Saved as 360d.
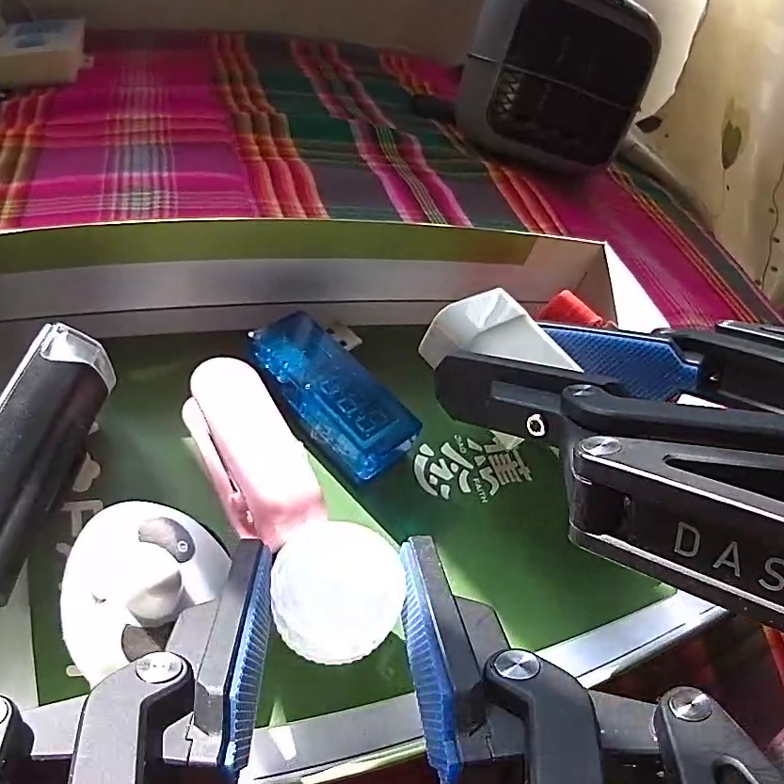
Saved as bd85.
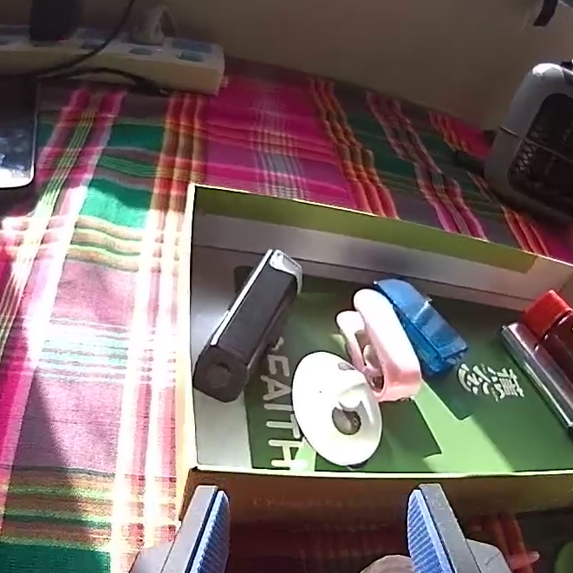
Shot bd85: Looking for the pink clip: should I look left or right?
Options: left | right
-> right
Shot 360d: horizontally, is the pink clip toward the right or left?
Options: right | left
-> left
